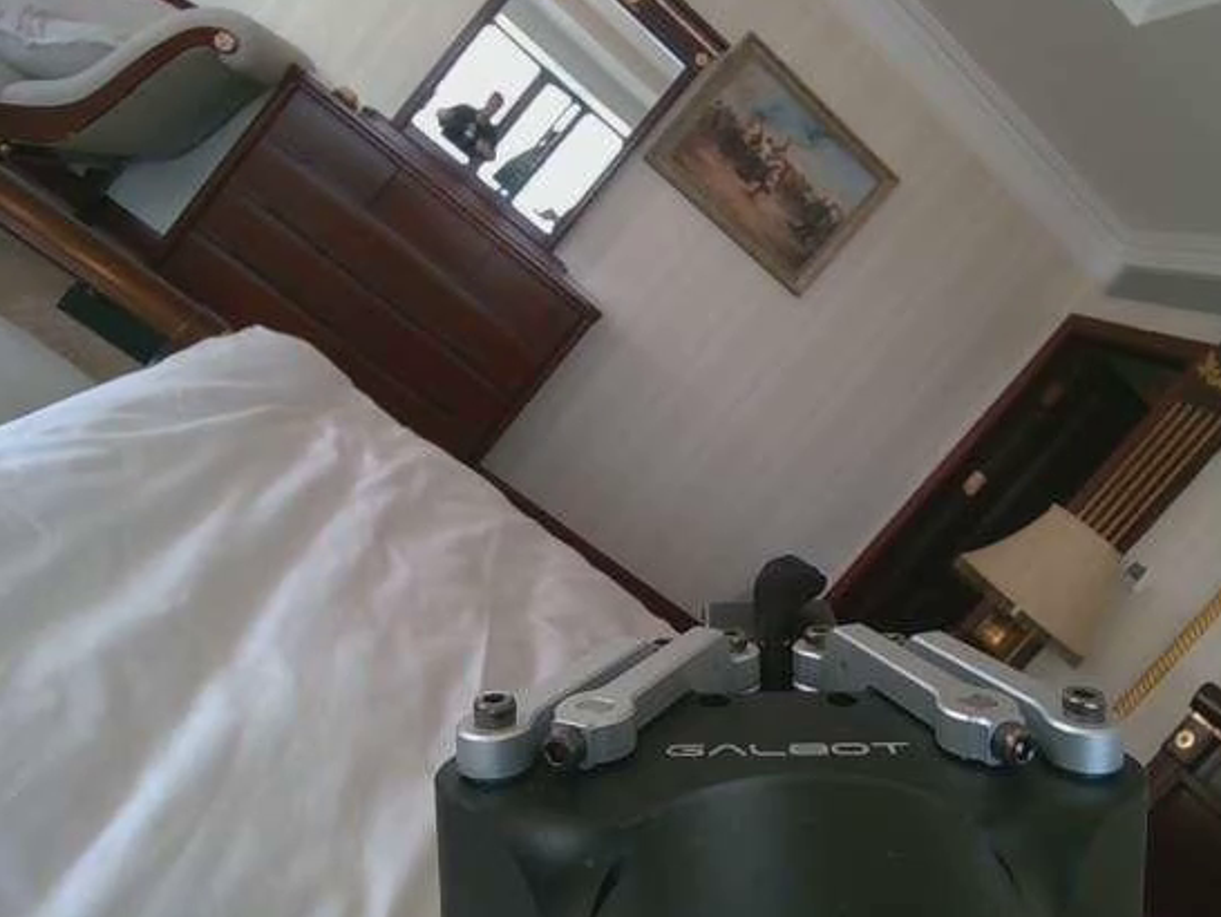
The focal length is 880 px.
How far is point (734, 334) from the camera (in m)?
3.377
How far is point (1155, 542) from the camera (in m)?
2.531
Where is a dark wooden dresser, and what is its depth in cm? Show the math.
Pixel: (363, 258)
Endpoints: (228, 165), (533, 392)
Apparent size = sqrt((533 - 228)**2 + (392 - 165)**2) = 380 px
True size ~ 108.3 cm
Distance = focal length * true size / apparent size = 880 * 108.3 / 380 = 250.8 cm
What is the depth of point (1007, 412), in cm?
351.1
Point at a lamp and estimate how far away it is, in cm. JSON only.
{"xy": [1065, 578], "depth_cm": 234.1}
